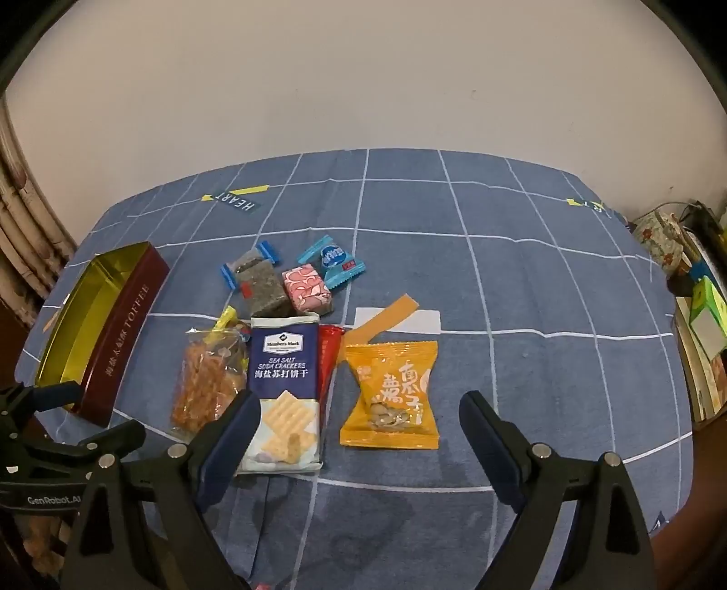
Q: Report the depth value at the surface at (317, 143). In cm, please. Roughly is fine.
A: 44 cm
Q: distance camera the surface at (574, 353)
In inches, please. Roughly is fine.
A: 8 in
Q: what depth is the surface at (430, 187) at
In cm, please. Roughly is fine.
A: 35 cm
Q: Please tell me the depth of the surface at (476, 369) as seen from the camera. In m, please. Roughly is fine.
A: 0.20 m
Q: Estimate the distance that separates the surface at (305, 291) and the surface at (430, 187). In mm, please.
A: 246 mm
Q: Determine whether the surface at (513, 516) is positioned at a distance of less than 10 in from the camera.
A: yes
